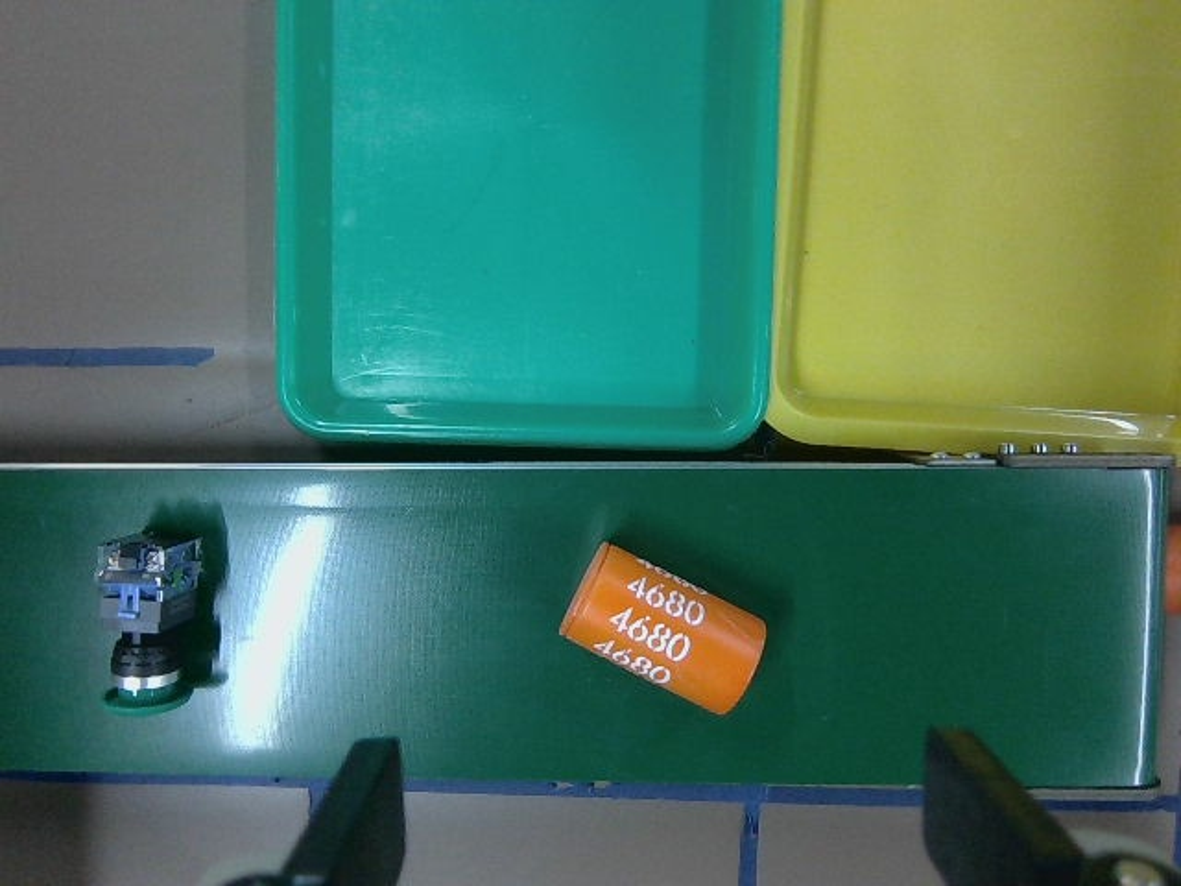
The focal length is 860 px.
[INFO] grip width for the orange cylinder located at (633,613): 0.05 m
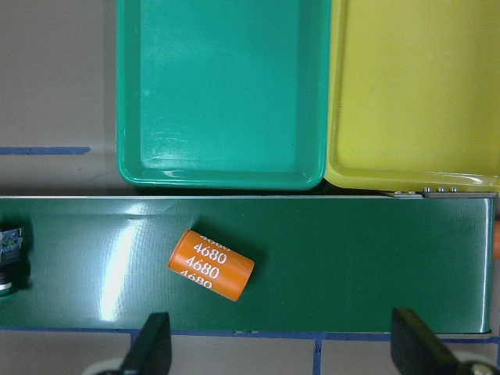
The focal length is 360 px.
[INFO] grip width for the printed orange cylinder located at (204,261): 0.05 m
